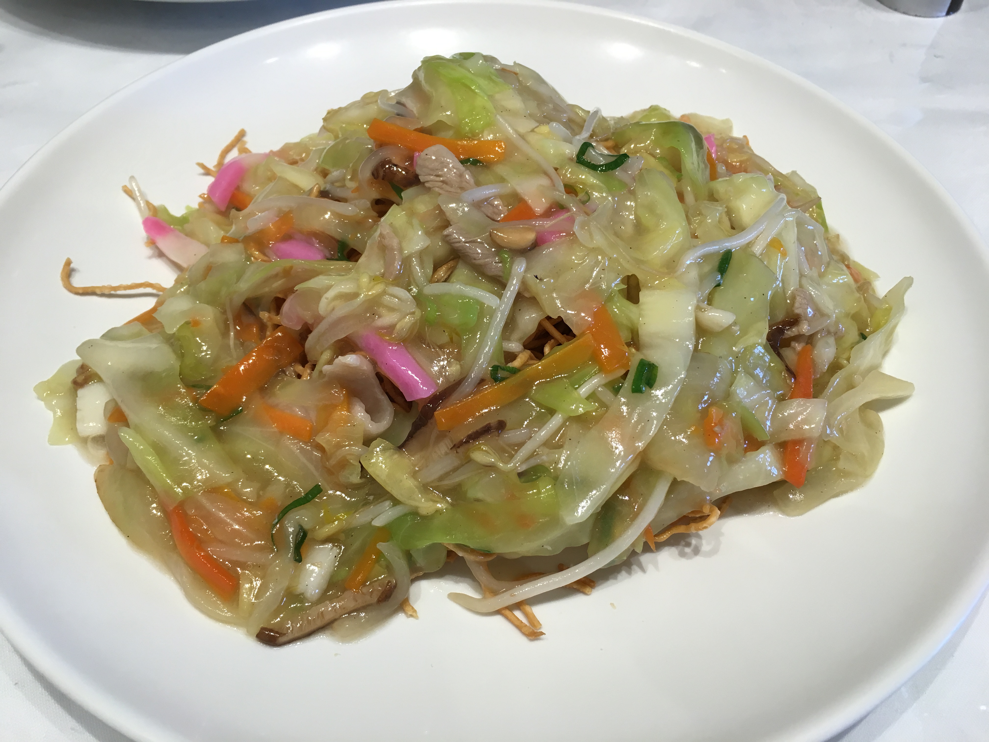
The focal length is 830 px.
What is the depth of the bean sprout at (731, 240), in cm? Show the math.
Endpoints: (677, 270), (786, 204)
Actual size ≈ 3.3 cm
Size in pixels = sqrt((786 - 677)^2 + (270 - 204)^2) = 127 px
Distance from the camera = focal length * actual size / size in pixels = 830 * 3.3 / 127 = 21.6 cm
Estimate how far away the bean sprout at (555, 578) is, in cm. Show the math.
Endpoints: (454, 602), (672, 480)
Actual size ≈ 5.4 cm
Size in pixels = sqrt((672 - 454)^2 + (602 - 480)^2) = 250 px
Distance from the camera = focal length * actual size / size in pixels = 830 * 5.4 / 250 = 17.9 cm
